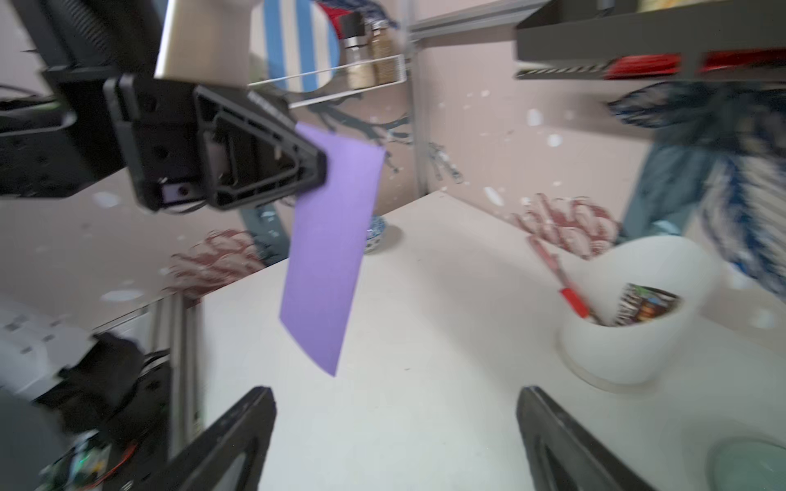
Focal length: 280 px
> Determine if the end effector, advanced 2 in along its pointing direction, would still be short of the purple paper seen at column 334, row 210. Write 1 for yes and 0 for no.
1
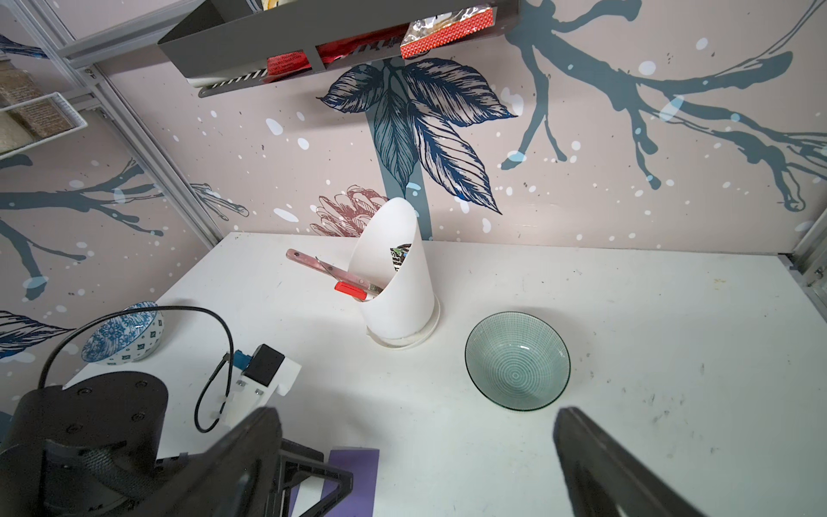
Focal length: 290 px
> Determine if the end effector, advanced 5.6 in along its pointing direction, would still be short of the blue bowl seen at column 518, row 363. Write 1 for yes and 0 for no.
1
